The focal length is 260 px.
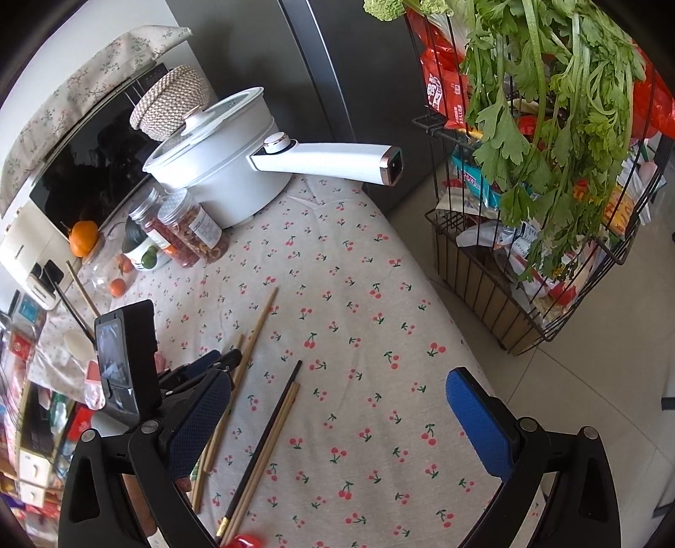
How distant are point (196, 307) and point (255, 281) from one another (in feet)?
0.346

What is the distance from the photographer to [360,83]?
0.394 meters

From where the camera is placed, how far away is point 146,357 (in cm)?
13.7

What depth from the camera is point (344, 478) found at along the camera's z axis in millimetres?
183

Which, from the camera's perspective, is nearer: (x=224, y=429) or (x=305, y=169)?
(x=224, y=429)

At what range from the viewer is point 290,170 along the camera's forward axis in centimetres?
29.7

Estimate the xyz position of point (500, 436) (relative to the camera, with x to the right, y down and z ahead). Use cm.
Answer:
(5.0, 4.4, 6.1)

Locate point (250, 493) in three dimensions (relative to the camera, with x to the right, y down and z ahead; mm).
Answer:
(-89, 195, 192)

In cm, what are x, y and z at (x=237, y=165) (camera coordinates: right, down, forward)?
(-14.4, -18.5, 31.1)

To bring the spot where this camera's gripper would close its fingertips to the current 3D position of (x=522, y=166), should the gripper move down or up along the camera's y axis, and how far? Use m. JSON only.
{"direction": "up", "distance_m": 0.112}

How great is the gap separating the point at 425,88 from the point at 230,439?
46.9 cm

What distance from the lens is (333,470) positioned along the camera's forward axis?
7.49 inches

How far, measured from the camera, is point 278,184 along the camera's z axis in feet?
1.262

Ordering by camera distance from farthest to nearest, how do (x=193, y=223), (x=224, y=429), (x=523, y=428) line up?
(x=193, y=223), (x=224, y=429), (x=523, y=428)

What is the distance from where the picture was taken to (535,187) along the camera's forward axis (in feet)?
0.380

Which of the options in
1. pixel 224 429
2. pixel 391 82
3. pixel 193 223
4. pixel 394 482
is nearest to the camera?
pixel 394 482

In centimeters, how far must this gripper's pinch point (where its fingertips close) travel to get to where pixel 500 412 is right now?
8.0

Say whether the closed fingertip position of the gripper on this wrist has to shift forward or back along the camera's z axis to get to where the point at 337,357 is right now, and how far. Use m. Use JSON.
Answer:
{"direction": "forward", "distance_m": 0.119}

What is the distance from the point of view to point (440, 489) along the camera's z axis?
0.154 m

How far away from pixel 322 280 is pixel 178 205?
0.728 feet

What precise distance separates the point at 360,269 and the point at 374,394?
0.457 feet

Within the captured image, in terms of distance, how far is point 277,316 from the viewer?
0.964 ft

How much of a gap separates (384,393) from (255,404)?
0.435ft

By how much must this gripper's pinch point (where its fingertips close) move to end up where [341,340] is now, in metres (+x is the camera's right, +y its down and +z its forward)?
(0.000, 0.007, 0.126)

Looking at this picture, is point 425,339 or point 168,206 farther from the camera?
point 168,206

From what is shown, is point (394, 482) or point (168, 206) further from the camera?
point (168, 206)

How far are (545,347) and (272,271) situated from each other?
22.95 inches
